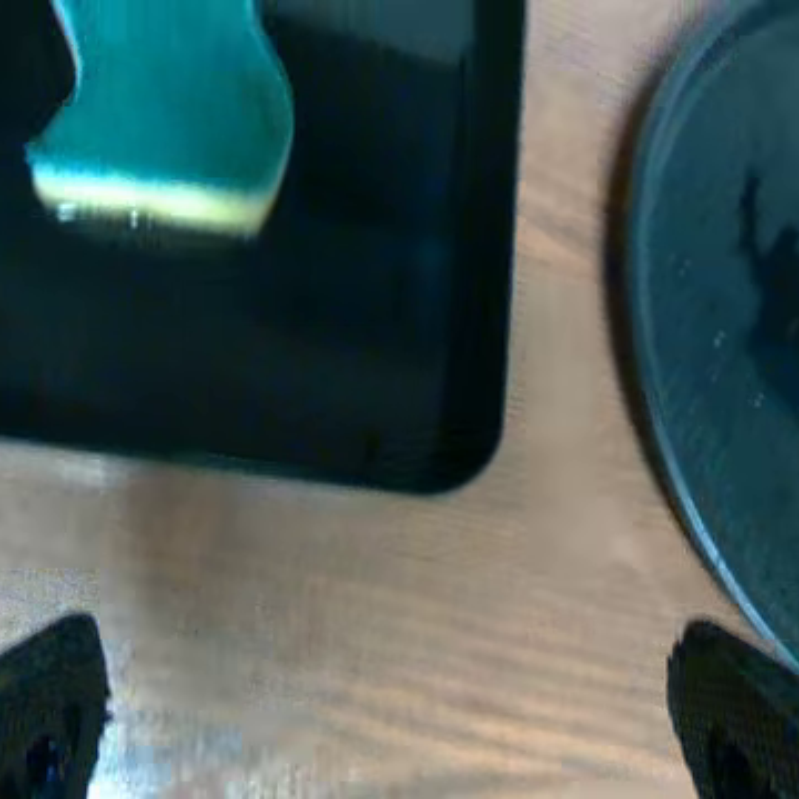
Move the jaws to point at the sponge: how far each way?
Pointing the fingers straight at the sponge calls for a shift of 0.067m left and 0.045m up.
Please report the distance between the fingertips and the small rectangular black tray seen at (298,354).
From the fingertips, the distance to the small rectangular black tray comes to 0.154m.
How much more forward travel do the fingers need to be level with the sponge?
Projected onto the approach axis, the distance from the fingertips to the sponge comes to 0.150m.
